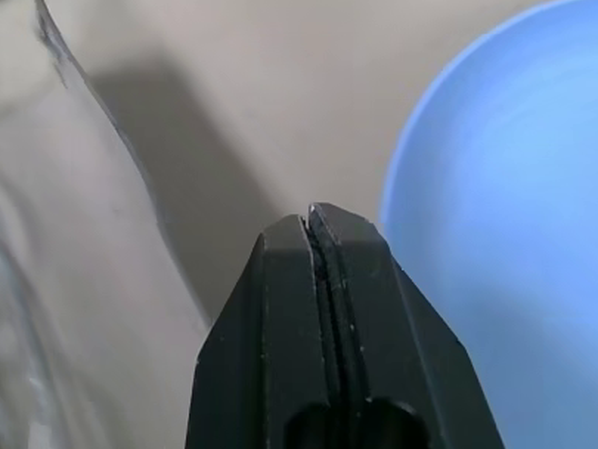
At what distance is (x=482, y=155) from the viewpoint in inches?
7.10

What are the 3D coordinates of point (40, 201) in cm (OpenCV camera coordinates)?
(-7.8, -0.7, 17.0)

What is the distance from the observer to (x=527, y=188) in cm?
18.2

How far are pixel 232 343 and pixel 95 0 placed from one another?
0.660ft

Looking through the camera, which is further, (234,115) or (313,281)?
(234,115)

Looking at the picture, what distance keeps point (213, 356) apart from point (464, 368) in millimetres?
28

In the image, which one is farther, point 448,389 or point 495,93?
point 495,93

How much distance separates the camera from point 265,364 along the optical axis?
6.3 centimetres

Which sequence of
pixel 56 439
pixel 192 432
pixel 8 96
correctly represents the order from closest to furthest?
pixel 192 432 → pixel 56 439 → pixel 8 96

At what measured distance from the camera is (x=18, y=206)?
0.168 meters

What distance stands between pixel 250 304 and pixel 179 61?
0.532 feet

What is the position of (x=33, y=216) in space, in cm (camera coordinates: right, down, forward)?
(-7.9, -0.2, 16.7)

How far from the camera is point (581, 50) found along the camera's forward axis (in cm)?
19.0

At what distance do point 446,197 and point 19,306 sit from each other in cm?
12.5

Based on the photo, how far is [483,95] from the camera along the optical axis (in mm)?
178

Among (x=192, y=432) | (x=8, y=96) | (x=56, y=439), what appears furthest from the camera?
(x=8, y=96)

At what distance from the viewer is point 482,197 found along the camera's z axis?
178mm

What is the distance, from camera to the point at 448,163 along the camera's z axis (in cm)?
17.3

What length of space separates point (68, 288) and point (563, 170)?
153 mm

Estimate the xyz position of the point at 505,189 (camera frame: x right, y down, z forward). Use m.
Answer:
(0.062, -0.011, 0.181)

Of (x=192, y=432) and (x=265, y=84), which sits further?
(x=265, y=84)

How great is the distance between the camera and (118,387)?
14.9 centimetres
